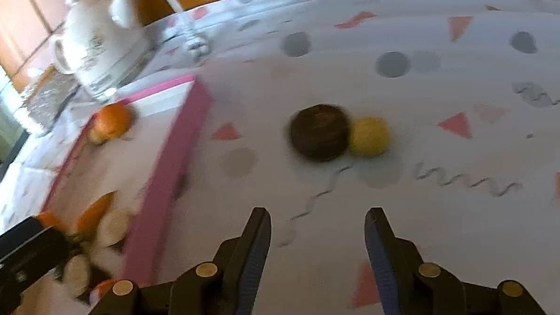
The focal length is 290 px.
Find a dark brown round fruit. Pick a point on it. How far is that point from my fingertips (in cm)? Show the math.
Where the fingertips would meet: at (319, 217), depth ≈ 12.9 cm
Dark brown round fruit: at (319, 131), depth ≈ 18.5 cm
Forward = object depth − fingertip depth = 18.5 − 12.9 = 5.6 cm
Right of the fingertips ≈ 0.0 cm
Down from the fingertips ≈ -4.1 cm
Distance = √(forward² + right² + down²) = √(5.6² + 0.0² + (-4.1)²) = 6.9 cm
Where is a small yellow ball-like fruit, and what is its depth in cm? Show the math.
Pixel: (369, 135)
Edge pixels: (349, 137), (390, 137)
Apparent size = 390 − 349 = 41 px
Actual size ≈ 2.6 cm
Distance from the camera = focal length × actual size ÷ apparent size = 290 × 2.6 ÷ 41 = 18.4 cm
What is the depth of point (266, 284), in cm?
14.1
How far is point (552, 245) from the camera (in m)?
0.11
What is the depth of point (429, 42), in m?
0.24
